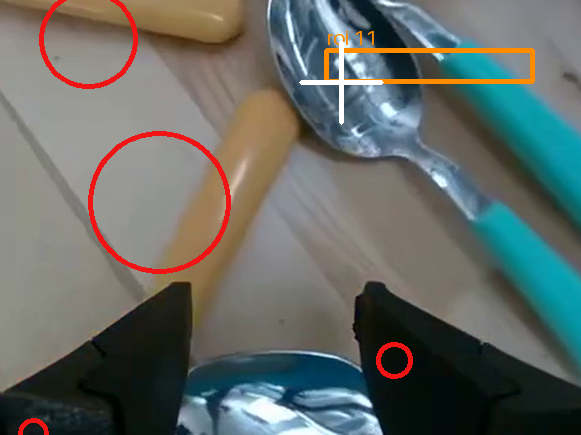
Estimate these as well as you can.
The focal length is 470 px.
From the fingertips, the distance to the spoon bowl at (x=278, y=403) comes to 23mm.
